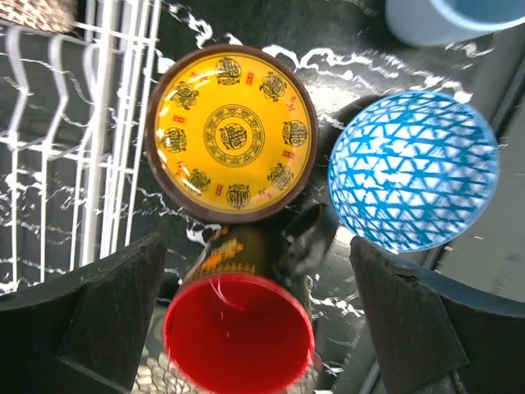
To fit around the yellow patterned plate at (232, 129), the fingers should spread 5.8 inches.
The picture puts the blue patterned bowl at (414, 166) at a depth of 10.7 inches.
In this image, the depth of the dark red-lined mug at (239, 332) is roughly 11.5 inches.
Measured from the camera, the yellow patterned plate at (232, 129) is 11.2 inches away.
